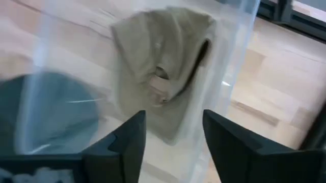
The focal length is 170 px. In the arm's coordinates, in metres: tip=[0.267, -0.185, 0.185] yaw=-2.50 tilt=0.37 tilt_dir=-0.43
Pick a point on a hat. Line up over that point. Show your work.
Hat: at (162, 71)
Where the gripper would land: (186, 98)
Error right in the picture ~ -0.043 m
Error up in the picture ~ 0.046 m
Picture right, in the arm's axes = (cos(yaw), sin(yaw)) = (cos(-2.50), sin(-2.50)) = (-0.801, -0.598)
Picture up, in the arm's axes = (-sin(yaw), cos(yaw)) = (0.598, -0.801)
Move = error right * picture right + error up * picture up = -0.043 * (-0.801, -0.598) + 0.046 * (0.598, -0.801) = (0.062, -0.011) m
Target = tip + move = (0.267, -0.185) + (0.062, -0.011) = (0.329, -0.196) m
Distance to move = sqrt(0.062**2 + (-0.011)**2) = 0.063 m
Lined up already (within 0.02 m)? 0.063 >= 0.02, so no
